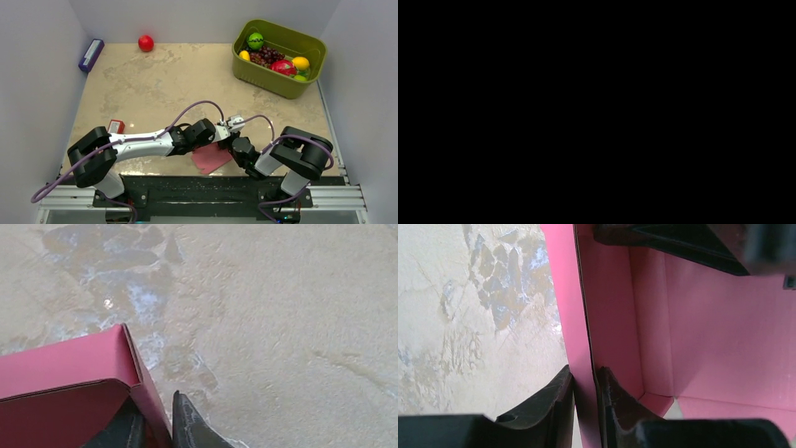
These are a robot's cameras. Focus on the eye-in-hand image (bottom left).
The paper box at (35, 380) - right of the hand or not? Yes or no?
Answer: no
